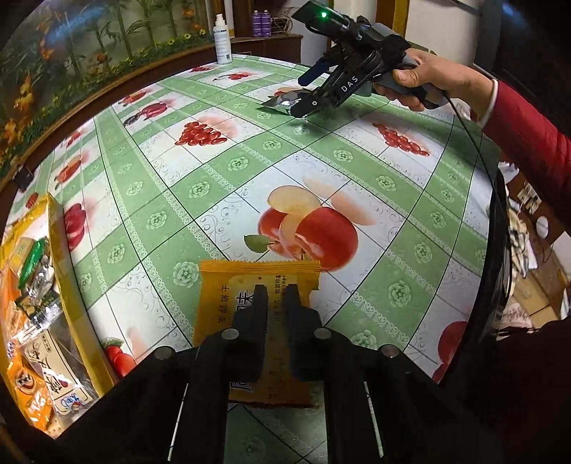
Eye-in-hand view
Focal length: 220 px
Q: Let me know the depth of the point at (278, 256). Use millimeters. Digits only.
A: 165
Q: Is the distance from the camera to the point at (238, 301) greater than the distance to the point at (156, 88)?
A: no
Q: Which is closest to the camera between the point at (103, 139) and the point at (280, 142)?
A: point at (280, 142)
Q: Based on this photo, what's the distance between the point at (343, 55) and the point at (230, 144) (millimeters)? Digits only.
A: 187
